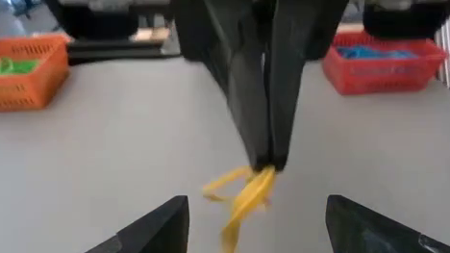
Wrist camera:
Report fingertip-to-orange basket at (0, 92) range.
Options: 2054 millimetres | 205 millimetres | 442 millimetres | 953 millimetres

442 millimetres

Report fingertip-to-red basket at (359, 76) range.
Options: 374 millimetres | 1672 millimetres | 790 millimetres | 177 millimetres

374 millimetres

